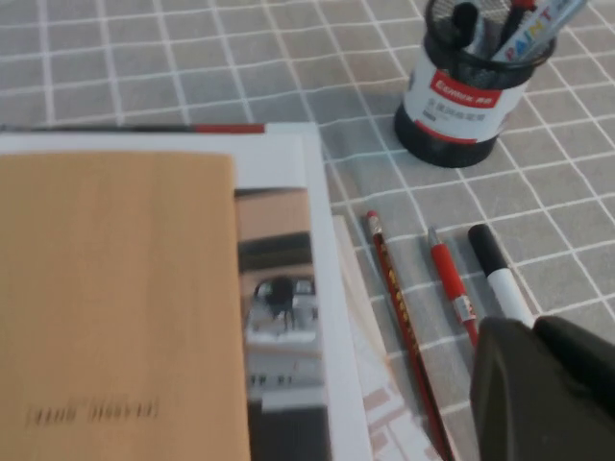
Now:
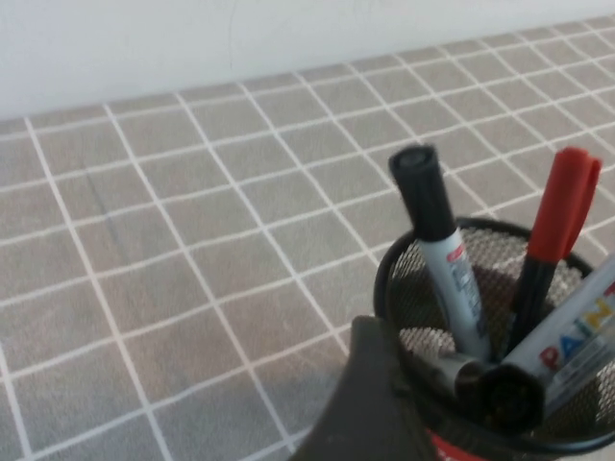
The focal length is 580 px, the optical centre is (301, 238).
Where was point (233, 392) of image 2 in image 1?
[344, 93]
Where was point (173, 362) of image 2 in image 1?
[314, 75]
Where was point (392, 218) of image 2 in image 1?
hidden
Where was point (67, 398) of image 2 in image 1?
[259, 80]
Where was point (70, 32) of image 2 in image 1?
out of view
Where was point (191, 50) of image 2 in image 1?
out of view
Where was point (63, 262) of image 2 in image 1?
[258, 22]
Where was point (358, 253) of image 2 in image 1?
hidden
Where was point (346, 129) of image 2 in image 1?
out of view
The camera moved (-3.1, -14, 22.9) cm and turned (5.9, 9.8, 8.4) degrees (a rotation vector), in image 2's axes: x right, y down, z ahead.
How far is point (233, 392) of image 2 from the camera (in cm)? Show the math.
Match in image 1: (344, 93)
Lens distortion: small
Corrected for the turn = (344, 93) rotated by (-5.9, -9.8, -8.4) degrees = (228, 157)
Shift in y = 157 - 392 = -235 px
Pixels from centre = 157 - 238 = -81 px
Depth = (focal length * move down - pixels from centre * move ahead) / shift = (580 * (-14) - (-81) * 22.9) / (-235) = (-8120 - (-1854.9)) / (-235) = -6265.1 / (-235) = 26.7 cm
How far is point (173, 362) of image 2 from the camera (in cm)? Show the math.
Match in image 1: (314, 75)
Lens distortion: small
Corrected for the turn = (314, 75) rotated by (-5.9, -9.8, -8.4) degrees = (196, 143)
Shift in y = 143 - 362 = -219 px
Pixels from centre = 143 - 238 = -95 px
Depth = (focal length * move down - pixels from centre * move ahead) / shift = (580 * (-14) - (-95) * 22.9) / (-219) = (-8120 - (-2175.5)) / (-219) = -5944.5 / (-219) = 27.1 cm
